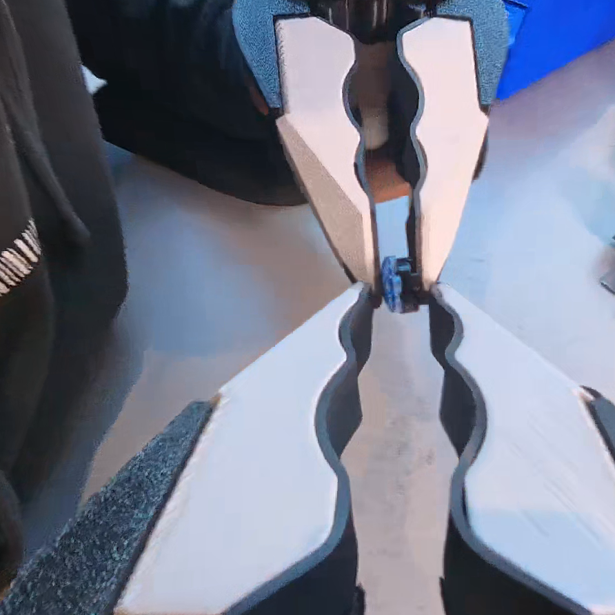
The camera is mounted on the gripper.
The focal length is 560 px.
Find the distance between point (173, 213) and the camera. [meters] 0.356 m from the camera.
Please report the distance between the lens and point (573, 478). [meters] It's roughly 0.072 m from the lens.
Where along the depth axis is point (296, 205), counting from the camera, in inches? Close to 14.2 in.
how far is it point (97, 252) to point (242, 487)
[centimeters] Approximately 23.2 cm.
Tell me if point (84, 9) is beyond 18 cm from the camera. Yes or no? Yes.
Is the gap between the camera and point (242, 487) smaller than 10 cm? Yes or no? Yes.
